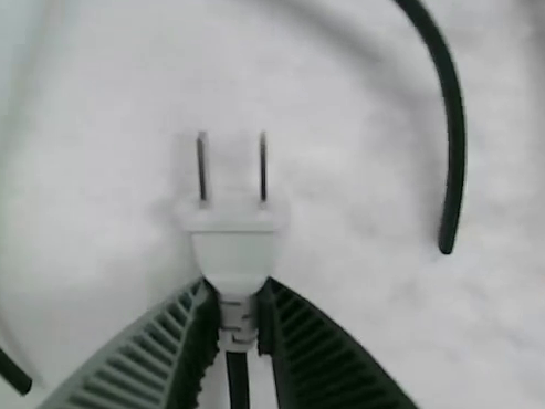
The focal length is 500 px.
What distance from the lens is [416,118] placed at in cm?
10.9

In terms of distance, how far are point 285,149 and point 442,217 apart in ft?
0.132

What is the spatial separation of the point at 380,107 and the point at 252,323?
0.057 m

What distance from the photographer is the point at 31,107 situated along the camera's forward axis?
0.104 metres

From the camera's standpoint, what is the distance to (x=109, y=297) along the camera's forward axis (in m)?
0.125

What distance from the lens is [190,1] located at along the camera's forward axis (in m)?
0.097

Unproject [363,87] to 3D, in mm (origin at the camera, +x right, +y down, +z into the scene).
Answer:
(19, -24, 106)

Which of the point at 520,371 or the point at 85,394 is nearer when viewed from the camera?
the point at 85,394

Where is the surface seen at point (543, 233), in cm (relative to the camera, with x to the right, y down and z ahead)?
(6.5, 0.7, 12.3)

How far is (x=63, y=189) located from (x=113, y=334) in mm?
42

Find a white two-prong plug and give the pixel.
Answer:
(232, 234)

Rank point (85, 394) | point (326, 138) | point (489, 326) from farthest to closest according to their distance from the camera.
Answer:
point (489, 326) → point (326, 138) → point (85, 394)

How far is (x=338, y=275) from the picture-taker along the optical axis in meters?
0.125

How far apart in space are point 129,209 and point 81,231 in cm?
1.3

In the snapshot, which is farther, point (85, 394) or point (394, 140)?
point (394, 140)

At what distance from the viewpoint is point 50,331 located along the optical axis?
129 millimetres

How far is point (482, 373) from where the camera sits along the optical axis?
0.142 metres

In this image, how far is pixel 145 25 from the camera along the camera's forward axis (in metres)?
0.098
